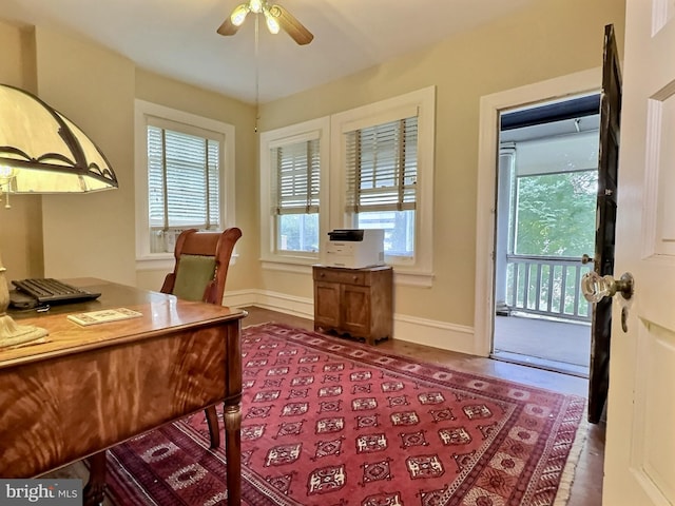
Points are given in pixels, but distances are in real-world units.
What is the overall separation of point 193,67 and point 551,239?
4.92 m

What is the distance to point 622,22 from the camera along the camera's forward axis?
238cm

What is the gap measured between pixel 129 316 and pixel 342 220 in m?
3.05

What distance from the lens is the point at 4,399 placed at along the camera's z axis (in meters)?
0.72

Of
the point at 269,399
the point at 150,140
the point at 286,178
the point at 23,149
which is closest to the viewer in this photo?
the point at 23,149

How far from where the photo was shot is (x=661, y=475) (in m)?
0.68

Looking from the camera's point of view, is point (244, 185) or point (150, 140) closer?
point (150, 140)

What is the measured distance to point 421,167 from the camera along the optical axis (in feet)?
11.0

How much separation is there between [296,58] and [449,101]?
60.4 inches

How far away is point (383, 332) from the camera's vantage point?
348cm

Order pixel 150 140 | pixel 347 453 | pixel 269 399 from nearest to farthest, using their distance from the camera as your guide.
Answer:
1. pixel 347 453
2. pixel 269 399
3. pixel 150 140

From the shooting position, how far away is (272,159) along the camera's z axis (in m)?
4.77

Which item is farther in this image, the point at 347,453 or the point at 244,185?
the point at 244,185

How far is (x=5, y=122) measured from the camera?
0.75 meters

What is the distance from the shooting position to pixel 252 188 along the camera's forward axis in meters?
4.92

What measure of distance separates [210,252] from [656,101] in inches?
69.9

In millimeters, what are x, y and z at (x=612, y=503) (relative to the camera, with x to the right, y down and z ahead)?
(658, 600, 868)

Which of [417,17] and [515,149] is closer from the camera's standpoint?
[417,17]

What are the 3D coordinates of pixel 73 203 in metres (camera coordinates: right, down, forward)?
(-2.34, -0.43, 3.21)

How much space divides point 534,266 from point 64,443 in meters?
5.45

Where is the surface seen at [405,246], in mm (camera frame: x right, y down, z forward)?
(674, -68, 3590)

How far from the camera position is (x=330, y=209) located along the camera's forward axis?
4094mm

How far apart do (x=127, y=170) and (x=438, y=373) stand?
3400mm
